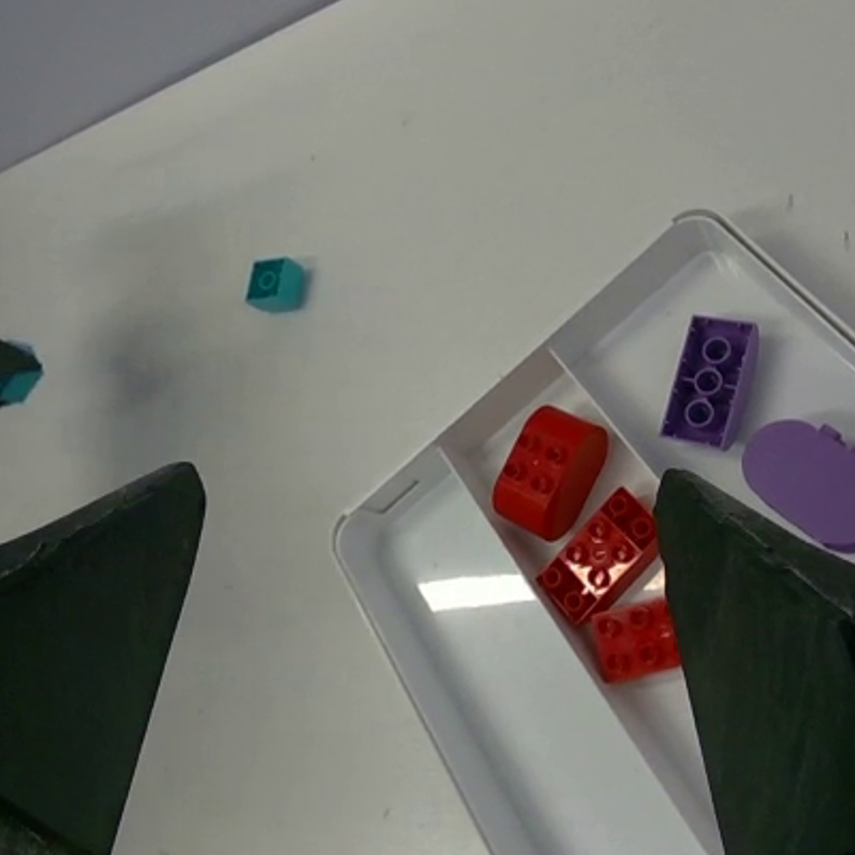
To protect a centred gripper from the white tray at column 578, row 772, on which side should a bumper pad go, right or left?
Right

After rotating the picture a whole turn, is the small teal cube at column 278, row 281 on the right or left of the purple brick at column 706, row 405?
Left

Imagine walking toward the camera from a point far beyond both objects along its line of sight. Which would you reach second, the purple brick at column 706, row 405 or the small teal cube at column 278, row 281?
The purple brick

